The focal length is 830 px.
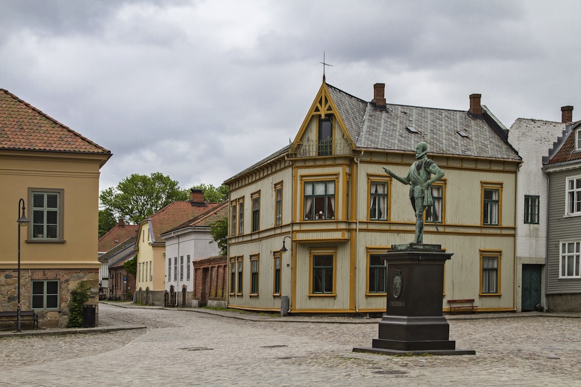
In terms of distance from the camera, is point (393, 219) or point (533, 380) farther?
point (393, 219)

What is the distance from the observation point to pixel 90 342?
73.2 feet

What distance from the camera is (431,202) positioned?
17.8 m

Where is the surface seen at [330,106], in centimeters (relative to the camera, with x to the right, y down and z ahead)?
(168, -362, 3441)

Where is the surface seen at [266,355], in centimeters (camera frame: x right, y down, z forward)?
(-50, 335, 1708)

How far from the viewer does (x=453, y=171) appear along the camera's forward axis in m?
35.8

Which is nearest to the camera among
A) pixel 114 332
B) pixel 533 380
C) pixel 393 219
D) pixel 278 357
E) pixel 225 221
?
pixel 533 380

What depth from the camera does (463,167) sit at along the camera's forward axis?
118 ft

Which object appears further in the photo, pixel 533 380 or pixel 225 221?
pixel 225 221

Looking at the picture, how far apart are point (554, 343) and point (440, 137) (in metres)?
17.9

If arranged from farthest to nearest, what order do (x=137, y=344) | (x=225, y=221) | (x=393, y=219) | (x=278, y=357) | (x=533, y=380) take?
(x=225, y=221) → (x=393, y=219) → (x=137, y=344) → (x=278, y=357) → (x=533, y=380)

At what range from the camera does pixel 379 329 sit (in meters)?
17.2

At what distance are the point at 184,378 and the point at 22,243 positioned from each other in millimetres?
15549

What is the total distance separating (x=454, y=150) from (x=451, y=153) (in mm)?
379

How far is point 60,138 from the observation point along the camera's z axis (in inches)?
1114

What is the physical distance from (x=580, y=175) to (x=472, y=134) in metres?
5.07

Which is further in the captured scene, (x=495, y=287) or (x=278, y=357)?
(x=495, y=287)

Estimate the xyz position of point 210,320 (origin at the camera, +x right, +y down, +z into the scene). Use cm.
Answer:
(-327, 521, 3391)

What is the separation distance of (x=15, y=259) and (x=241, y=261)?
1725cm

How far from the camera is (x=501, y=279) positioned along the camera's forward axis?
36.7m

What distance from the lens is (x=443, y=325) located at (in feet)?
54.7

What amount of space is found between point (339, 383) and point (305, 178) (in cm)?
2249

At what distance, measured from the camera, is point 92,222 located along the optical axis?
28.2 meters
